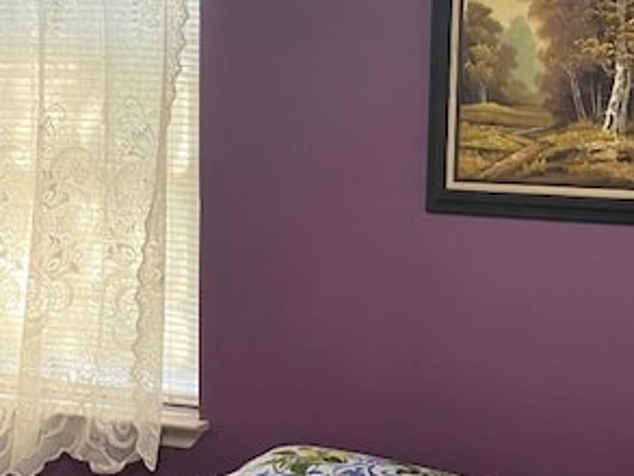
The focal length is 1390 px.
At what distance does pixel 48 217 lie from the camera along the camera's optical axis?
3218 millimetres

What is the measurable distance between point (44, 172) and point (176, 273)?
385 millimetres

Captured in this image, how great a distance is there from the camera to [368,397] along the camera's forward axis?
10.1 ft

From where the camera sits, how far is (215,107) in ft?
10.5

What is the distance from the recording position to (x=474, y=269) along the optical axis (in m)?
2.97

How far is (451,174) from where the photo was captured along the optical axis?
9.70 ft

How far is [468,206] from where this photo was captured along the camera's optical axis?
9.68 feet

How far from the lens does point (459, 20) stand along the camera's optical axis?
9.56 ft

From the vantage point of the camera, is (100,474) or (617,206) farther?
(100,474)

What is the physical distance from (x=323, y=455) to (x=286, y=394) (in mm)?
324

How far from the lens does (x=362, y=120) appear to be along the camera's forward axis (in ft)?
9.99

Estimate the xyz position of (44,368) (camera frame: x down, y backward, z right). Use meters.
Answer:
(0.31, -3.28, -0.64)

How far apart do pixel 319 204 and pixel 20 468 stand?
3.12 ft

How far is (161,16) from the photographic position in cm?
312

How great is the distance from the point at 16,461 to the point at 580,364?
4.40 ft

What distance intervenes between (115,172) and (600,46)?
44.1 inches

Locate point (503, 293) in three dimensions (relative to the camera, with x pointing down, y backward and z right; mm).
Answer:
(117, -2947, 394)

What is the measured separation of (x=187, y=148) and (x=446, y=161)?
649 millimetres

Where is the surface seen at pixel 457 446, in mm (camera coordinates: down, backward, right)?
(452, -3015, 304)
